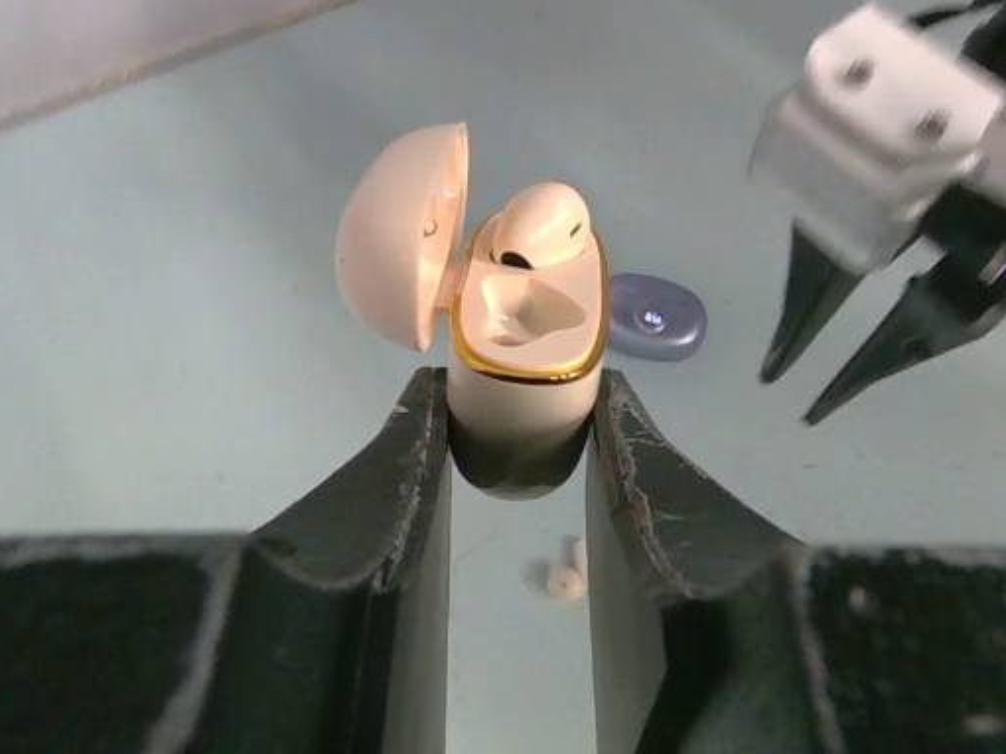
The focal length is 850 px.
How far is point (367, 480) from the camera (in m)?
0.093
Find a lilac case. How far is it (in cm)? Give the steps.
Location: (659, 318)
Endpoints: (655, 360), (658, 279)
Size in the image = sqrt((658 - 655)**2 + (360 - 279)**2) = 81 px
Real size ~ 4.6 cm
Distance from the camera = focal length * real size / size in the image = 850 * 4.6 / 81 = 48.3 cm
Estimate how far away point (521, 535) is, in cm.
10.8
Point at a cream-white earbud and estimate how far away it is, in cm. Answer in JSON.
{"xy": [543, 231], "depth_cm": 12.8}
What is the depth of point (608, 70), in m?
0.621
